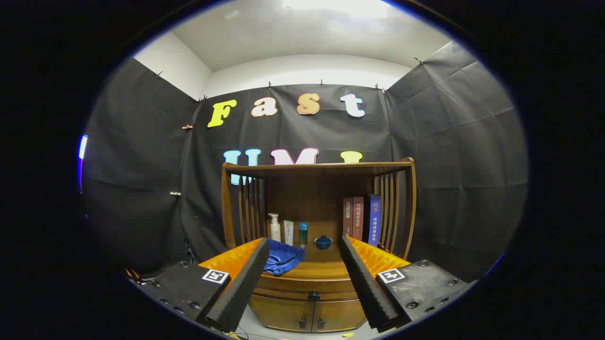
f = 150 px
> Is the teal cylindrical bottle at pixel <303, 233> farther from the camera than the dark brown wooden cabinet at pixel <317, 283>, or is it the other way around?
In this photo, of the teal cylindrical bottle at pixel <303, 233> and the dark brown wooden cabinet at pixel <317, 283>, the more distant one is the teal cylindrical bottle.
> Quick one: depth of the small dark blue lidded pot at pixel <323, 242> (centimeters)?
The estimated depth of the small dark blue lidded pot at pixel <323, 242> from the camera is 57.2 cm.
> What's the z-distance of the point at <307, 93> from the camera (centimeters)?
Measured from the camera, the point at <307, 93> is 117.7 cm away.
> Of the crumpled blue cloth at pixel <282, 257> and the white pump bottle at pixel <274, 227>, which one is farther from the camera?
When the white pump bottle at pixel <274, 227> and the crumpled blue cloth at pixel <282, 257> are compared by camera distance, the farther is the white pump bottle.
